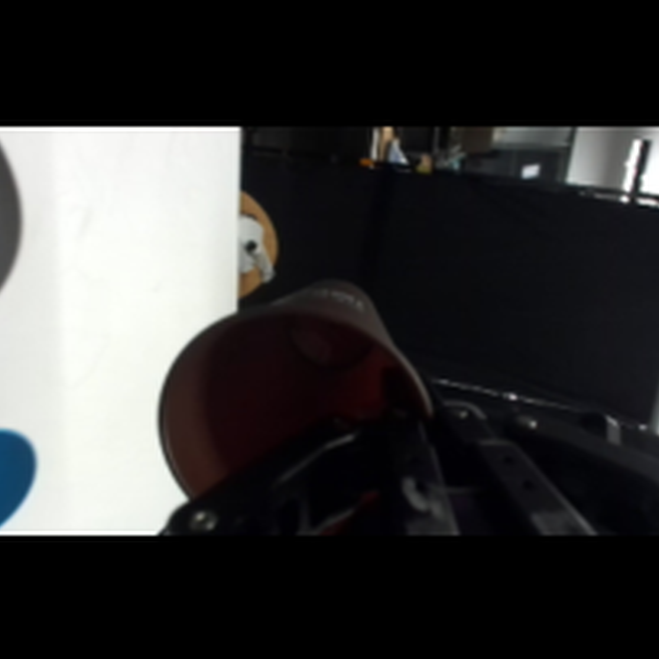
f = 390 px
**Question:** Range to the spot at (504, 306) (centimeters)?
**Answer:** approx. 202.6 centimeters

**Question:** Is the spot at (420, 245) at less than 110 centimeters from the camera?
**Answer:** no

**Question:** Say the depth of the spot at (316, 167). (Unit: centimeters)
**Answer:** approx. 219.7 centimeters

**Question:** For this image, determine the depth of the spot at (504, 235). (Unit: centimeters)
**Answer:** approx. 202.6 centimeters

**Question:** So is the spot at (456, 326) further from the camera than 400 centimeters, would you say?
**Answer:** no

